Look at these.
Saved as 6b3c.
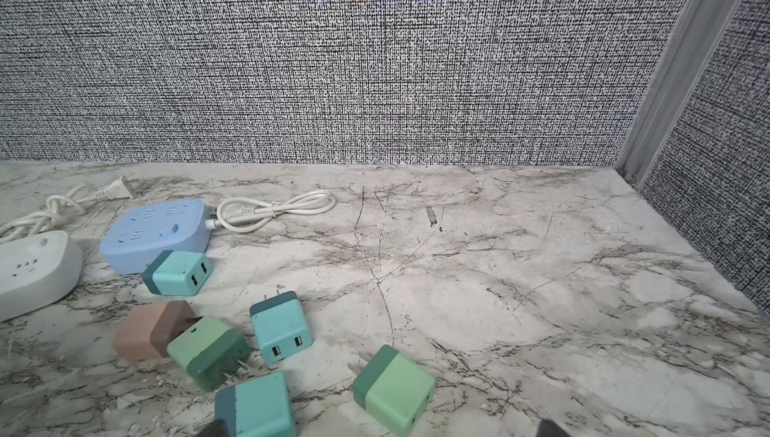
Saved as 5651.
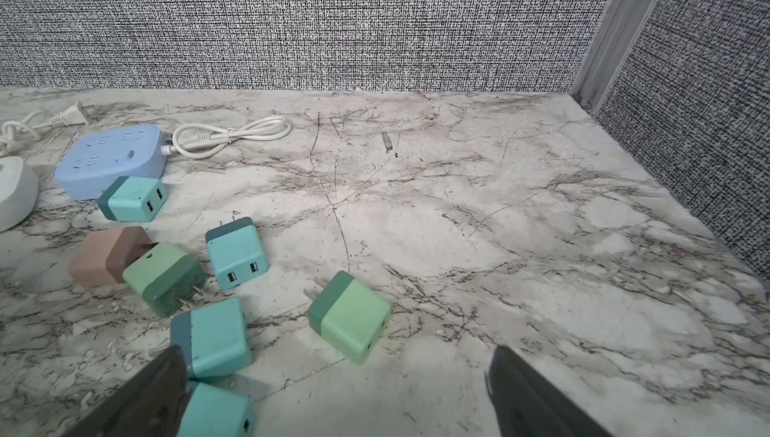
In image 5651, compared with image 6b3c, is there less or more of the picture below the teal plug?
More
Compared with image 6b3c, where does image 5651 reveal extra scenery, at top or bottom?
Bottom
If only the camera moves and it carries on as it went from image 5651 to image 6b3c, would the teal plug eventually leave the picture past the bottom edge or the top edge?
The bottom edge
